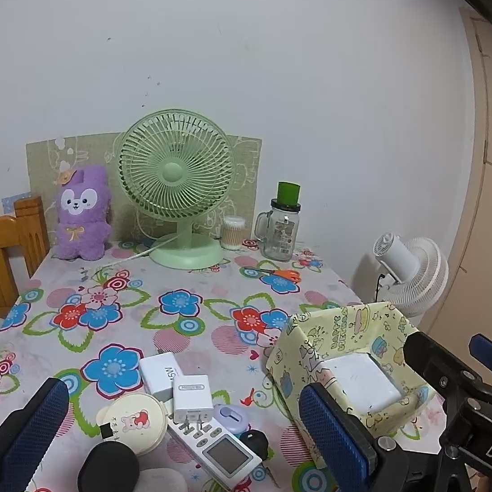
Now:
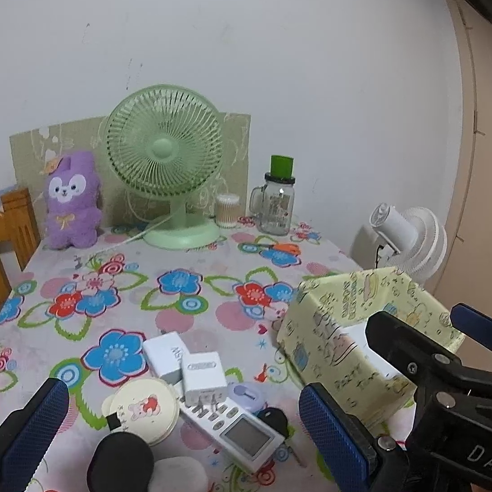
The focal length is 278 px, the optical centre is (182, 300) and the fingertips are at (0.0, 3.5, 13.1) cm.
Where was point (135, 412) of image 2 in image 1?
[127, 424]
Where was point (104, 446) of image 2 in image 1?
[96, 453]
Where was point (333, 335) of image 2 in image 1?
[316, 369]
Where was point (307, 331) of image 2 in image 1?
[293, 362]
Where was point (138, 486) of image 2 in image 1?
out of view
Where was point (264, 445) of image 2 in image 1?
[242, 465]
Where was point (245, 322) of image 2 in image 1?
[238, 347]
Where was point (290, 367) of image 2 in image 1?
[276, 393]
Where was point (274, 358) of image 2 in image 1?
[262, 383]
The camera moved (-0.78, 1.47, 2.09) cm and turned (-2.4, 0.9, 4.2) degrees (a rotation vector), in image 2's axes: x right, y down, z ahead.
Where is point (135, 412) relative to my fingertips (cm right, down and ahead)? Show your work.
Same point in image 1: (127, 424)
Lens distortion: too large to triangulate
Depth ≈ 24.9 cm
Right of the camera ≈ -4.5 cm
Down from the camera ≈ 10.7 cm
Offset = (right, down, depth) - fingertips = (-4.5, 10.7, 24.9) - (0.0, 3.5, 13.1) = (-4.5, 7.2, 11.8) cm
Between the fingers? no
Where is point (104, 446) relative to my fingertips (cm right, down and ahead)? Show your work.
Same point in image 1: (96, 453)
Lens distortion: too large to triangulate
Depth ≈ 20.6 cm
Right of the camera ≈ -6.6 cm
Down from the camera ≈ 12.4 cm
Offset = (right, down, depth) - fingertips = (-6.6, 12.4, 20.6) - (0.0, 3.5, 13.1) = (-6.6, 8.9, 7.5) cm
Between the fingers? no
